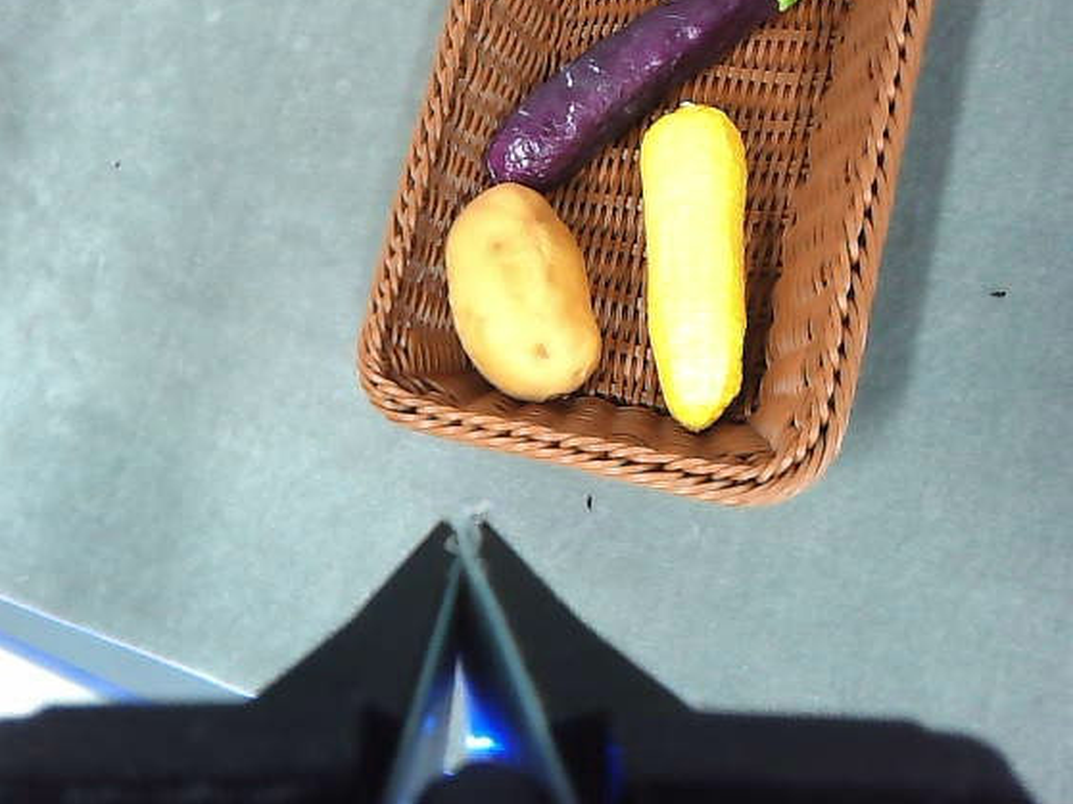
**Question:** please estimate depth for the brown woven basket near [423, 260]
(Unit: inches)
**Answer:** 14.8 in

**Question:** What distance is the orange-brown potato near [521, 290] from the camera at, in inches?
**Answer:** 13.3 in

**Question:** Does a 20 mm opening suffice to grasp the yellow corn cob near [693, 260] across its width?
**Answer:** No

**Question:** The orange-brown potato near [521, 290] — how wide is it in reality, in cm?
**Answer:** 5.8 cm

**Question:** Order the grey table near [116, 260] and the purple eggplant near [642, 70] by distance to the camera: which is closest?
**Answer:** The purple eggplant

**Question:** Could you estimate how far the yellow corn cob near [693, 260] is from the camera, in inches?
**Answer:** 13.3 in

